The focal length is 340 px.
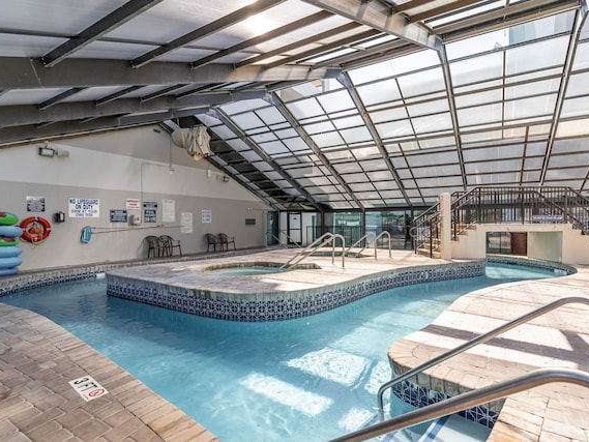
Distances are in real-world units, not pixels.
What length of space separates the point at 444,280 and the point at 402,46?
5417mm

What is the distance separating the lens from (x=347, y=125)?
10.2 meters

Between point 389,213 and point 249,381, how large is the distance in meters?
12.4

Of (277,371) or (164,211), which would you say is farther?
(164,211)

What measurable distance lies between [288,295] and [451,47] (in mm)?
6177

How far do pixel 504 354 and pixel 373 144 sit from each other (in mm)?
8741

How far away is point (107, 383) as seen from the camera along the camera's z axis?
8.33 feet

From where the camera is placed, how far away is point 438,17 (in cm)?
581

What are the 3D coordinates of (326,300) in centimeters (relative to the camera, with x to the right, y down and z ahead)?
(54, 133, 563)

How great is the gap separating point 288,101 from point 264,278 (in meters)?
5.66

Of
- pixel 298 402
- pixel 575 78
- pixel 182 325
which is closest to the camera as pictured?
pixel 298 402

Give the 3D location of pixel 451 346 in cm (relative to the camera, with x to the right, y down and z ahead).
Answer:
(138, 110, 294)

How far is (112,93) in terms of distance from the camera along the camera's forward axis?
20.1ft

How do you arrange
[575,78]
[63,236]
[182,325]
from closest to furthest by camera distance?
[182,325], [575,78], [63,236]

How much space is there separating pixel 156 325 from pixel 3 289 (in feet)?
14.2

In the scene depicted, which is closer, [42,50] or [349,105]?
[42,50]

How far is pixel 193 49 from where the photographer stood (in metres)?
4.64

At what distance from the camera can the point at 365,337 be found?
4495 millimetres

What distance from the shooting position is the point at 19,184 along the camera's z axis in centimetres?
870

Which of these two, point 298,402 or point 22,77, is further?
point 22,77

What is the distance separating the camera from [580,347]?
2903mm

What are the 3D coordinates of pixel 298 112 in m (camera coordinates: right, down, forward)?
(0.13, -3.23, 10.06)

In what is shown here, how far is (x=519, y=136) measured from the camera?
932 cm
